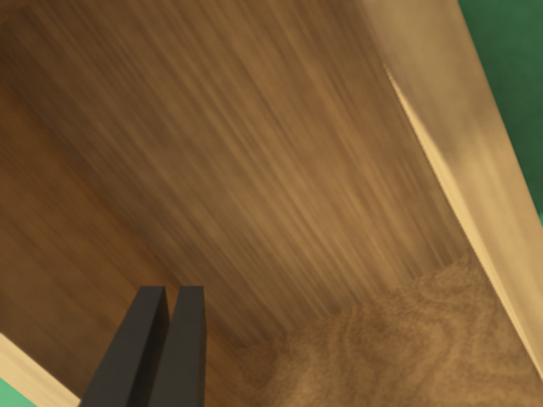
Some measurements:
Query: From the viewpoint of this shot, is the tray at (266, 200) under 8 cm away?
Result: No
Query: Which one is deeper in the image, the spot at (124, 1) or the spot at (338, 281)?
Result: spot at (338, 281)
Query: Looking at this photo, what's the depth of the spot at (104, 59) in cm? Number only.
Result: 10
